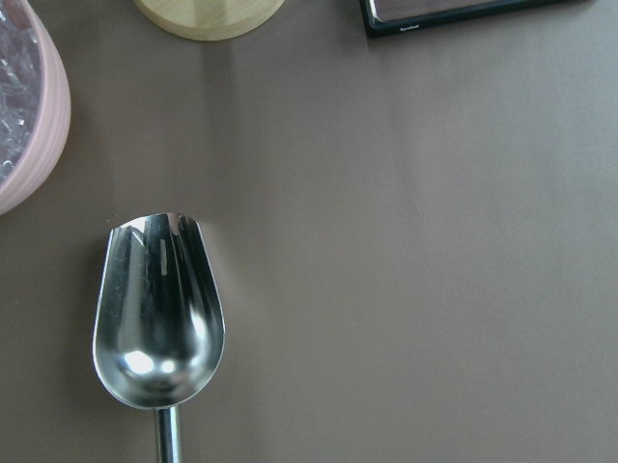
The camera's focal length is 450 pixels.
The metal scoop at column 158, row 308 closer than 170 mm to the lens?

no

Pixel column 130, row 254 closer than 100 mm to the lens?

no

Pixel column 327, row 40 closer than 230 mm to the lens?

no

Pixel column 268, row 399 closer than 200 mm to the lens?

no

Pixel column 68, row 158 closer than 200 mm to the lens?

no

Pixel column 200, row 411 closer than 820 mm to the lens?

yes

